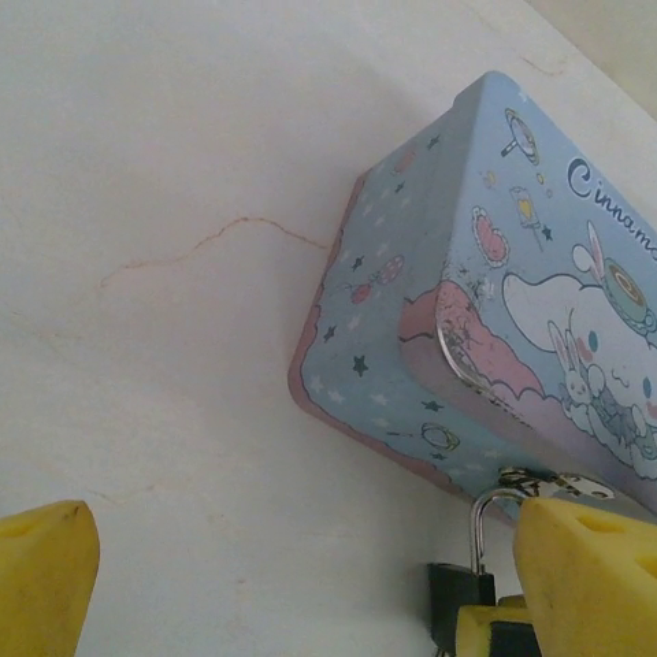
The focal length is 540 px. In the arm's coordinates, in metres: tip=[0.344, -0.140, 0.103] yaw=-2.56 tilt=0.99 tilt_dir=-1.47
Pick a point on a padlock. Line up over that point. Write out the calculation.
Padlock: pixel (457, 587)
Going straight down, the gripper lands at: (144, 528)
Error right in the image ≈ 0.110 m
Error up in the image ≈ -0.020 m
Image right, in the arm's axes = (cos(yaw), sin(yaw)) = (cos(-2.56), sin(-2.56)) = (-0.836, -0.549)
Image up, in the arm's axes = (-sin(yaw), cos(yaw)) = (0.549, -0.836)
Move = error right × image right + error up × image up = 0.110 × (-0.836, -0.549) + (-0.020) × (0.549, -0.836) = (-0.103, -0.044) m
New position = tip + move = (0.344, -0.140) + (-0.103, -0.044) = (0.241, -0.184) m
Length of the move = √((-0.103)² + (-0.044)²) = 0.112 m
Lined up before moving (within 0.02 m)? 0.112 ≥ 0.02, so no
